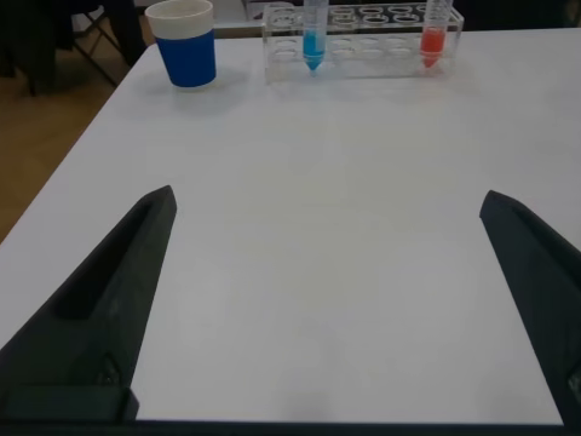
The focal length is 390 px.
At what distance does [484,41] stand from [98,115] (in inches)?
21.75

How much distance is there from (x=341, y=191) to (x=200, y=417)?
209 mm

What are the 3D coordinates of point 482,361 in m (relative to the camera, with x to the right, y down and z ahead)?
(0.114, 0.085, 0.230)

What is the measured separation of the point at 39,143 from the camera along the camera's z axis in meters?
1.778

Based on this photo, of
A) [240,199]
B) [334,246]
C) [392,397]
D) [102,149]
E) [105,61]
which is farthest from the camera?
[105,61]

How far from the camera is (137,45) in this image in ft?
6.454

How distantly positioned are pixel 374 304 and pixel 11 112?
2385mm

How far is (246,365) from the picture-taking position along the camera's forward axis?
0.769ft

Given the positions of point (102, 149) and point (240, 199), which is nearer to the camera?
point (240, 199)

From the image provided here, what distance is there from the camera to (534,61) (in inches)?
20.71

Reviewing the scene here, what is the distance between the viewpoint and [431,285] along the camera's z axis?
0.886ft

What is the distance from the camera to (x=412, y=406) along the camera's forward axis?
21.3 cm

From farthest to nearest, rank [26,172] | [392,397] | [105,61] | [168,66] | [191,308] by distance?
[105,61] > [26,172] > [168,66] > [191,308] > [392,397]

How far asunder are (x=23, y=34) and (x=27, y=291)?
85.32 inches

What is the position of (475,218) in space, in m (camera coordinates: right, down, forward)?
(0.150, 0.000, 0.315)

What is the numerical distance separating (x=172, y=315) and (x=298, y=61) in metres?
0.366

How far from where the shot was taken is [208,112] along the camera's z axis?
0.456 metres

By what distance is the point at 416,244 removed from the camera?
0.977 feet

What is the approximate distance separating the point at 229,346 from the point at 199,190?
0.159 meters

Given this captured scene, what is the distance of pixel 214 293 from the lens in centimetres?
27.2

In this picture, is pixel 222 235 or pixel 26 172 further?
pixel 26 172

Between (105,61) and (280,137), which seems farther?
(105,61)

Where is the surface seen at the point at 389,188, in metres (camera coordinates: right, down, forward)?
(0.088, -0.026, 0.346)
